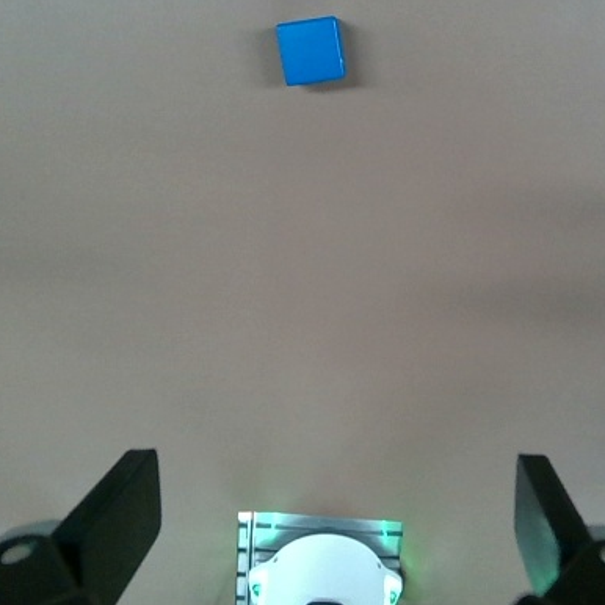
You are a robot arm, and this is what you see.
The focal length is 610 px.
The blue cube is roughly 5.3 cm across.
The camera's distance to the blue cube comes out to 49.8 cm.
